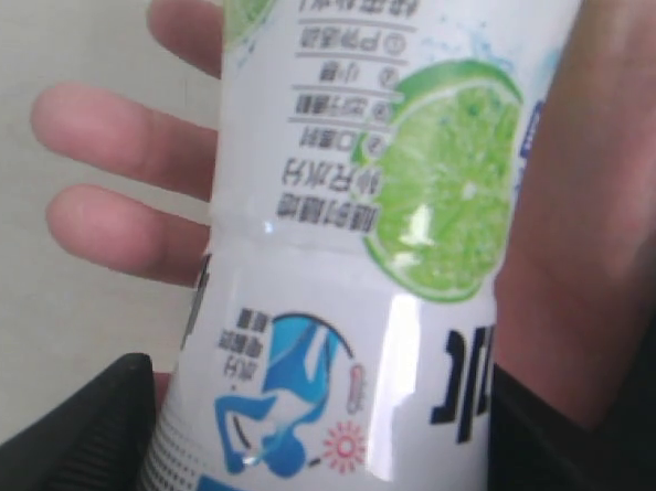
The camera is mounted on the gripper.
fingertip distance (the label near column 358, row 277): 5.2cm
